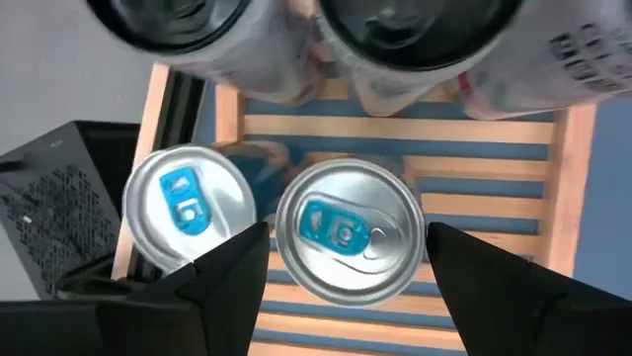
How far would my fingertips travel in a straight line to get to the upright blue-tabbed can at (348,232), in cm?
0.5 centimetres
